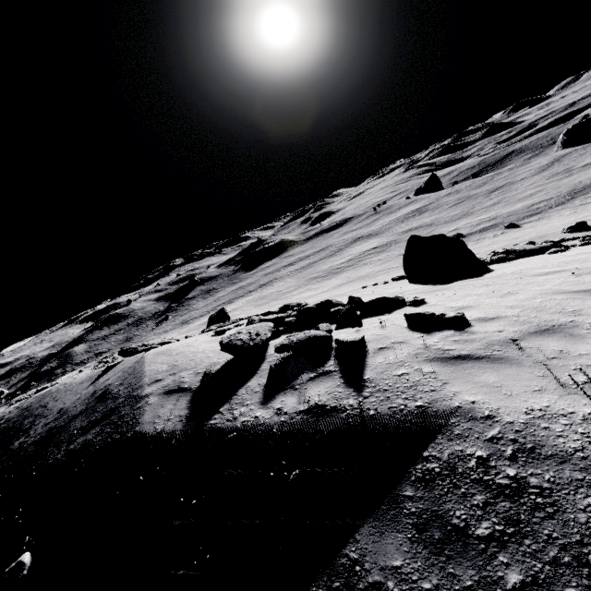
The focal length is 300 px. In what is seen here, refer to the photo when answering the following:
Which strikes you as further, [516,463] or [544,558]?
[516,463]

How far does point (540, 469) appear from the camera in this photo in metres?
2.79

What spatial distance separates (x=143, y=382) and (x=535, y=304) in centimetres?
977

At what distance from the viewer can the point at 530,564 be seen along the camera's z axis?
2305 mm

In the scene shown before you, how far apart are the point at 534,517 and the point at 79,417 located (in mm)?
10683

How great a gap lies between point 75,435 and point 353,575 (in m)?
8.03

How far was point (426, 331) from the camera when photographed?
626 centimetres

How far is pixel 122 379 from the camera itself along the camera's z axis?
9812 millimetres

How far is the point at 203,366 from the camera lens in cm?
785

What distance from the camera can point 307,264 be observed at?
78.8 meters

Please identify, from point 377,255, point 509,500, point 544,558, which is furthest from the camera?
point 377,255

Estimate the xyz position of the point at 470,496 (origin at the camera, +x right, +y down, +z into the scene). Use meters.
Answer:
(1.69, 1.94, 2.86)

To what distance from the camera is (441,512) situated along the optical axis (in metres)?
2.85

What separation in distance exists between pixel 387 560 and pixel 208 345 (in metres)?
7.95

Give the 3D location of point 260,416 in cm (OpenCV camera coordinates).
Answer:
(-57, 197, 483)

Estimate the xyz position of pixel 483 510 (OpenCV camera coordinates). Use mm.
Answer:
(1733, 1980, 2725)

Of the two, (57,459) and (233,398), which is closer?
(233,398)

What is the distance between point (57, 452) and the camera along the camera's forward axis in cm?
730

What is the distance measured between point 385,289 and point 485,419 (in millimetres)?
11380

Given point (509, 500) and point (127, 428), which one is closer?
point (509, 500)

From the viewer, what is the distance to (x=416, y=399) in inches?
160

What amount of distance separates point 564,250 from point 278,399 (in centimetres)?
1514

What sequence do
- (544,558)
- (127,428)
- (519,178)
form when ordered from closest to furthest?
1. (544,558)
2. (127,428)
3. (519,178)
